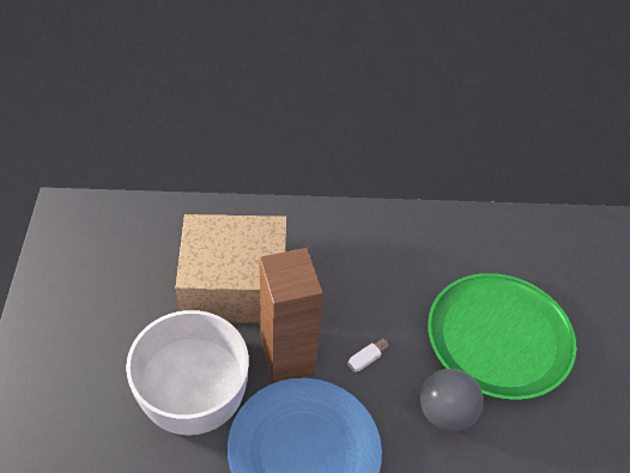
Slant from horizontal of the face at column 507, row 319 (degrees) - 0°
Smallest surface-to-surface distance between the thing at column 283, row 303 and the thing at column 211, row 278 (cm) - 1.7 cm
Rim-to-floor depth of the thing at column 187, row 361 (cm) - 4.9 cm
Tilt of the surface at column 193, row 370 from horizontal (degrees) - 0°
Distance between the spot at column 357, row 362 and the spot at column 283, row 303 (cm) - 17.9 cm
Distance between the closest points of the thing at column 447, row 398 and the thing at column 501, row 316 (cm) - 1.0 cm
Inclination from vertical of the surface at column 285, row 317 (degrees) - 0°
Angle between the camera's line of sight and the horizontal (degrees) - 52°
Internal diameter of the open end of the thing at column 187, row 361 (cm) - 12.5 cm
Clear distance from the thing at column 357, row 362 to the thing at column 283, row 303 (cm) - 4.0 cm
